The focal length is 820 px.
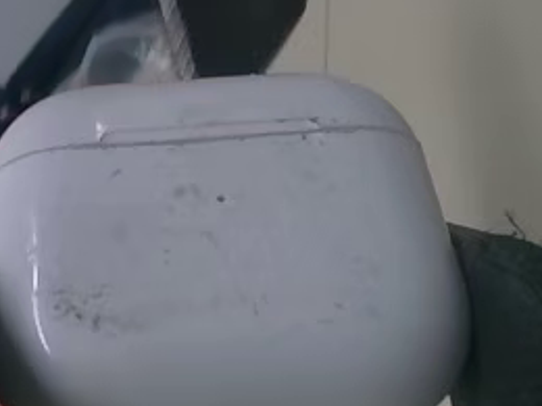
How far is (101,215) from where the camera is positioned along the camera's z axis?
84 mm

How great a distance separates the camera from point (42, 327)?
79 mm

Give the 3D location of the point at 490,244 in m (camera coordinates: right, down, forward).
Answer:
(0.023, 0.004, 0.091)

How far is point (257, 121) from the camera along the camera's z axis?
0.301 ft

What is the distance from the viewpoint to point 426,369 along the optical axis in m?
0.09

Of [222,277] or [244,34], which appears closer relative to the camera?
[222,277]

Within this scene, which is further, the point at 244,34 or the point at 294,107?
the point at 244,34

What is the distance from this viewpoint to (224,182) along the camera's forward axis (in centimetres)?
8.7

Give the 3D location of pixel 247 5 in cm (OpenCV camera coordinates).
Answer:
(-0.4, -3.3, 13.5)

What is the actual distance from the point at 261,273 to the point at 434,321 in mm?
18

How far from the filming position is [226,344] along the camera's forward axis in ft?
0.26

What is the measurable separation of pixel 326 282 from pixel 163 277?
16 millimetres

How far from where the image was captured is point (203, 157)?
8.9 centimetres

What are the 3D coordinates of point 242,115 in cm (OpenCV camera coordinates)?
(-0.3, -1.0, 9.2)

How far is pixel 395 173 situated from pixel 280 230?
0.02 m

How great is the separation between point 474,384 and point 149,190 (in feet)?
0.13

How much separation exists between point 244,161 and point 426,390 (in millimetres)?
30

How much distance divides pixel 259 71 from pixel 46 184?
55 millimetres

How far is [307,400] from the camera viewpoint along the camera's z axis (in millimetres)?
83

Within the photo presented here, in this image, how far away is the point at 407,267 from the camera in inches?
3.43
